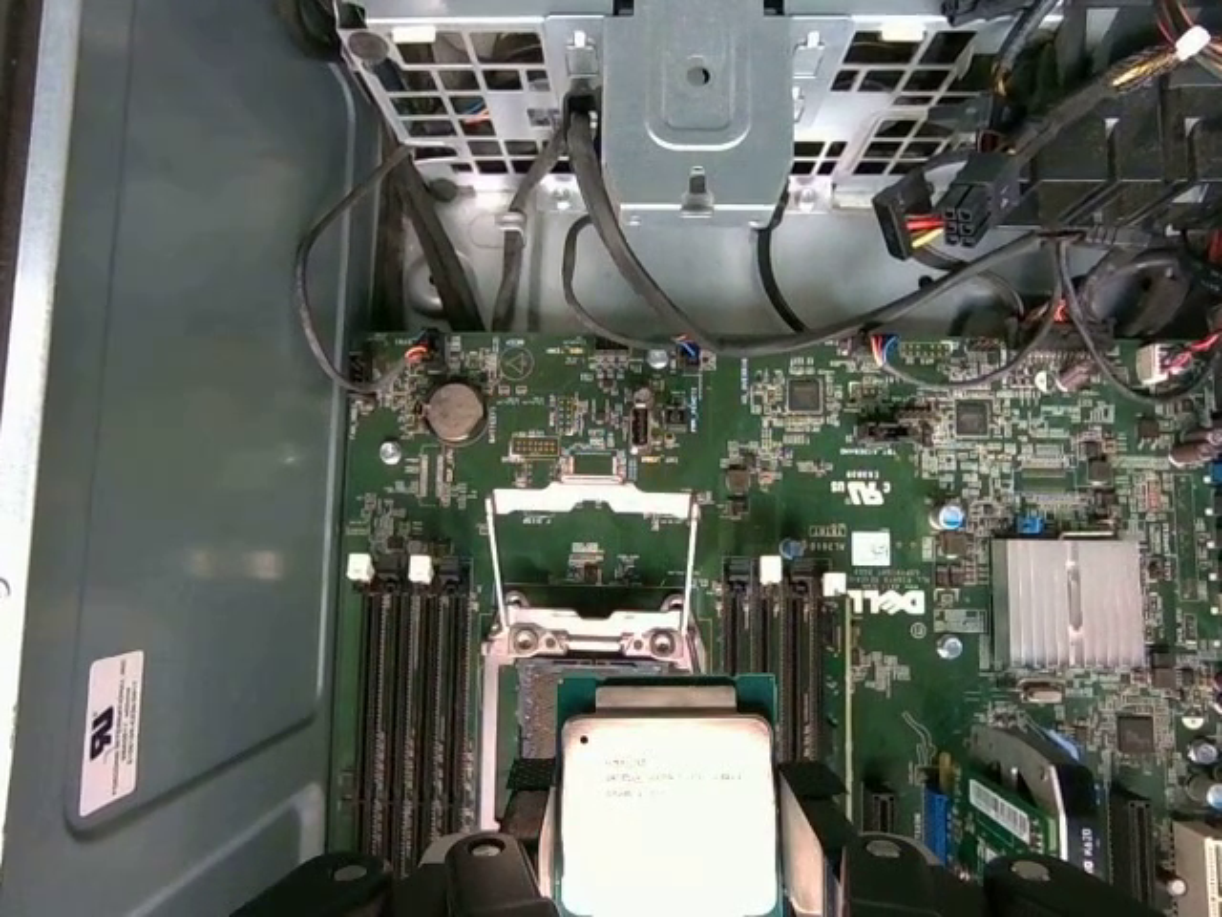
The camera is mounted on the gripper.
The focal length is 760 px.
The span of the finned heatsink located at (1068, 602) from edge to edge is five centimetres.
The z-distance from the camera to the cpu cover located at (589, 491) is twenty-six centimetres.
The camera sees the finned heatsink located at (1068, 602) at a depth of twenty-four centimetres.
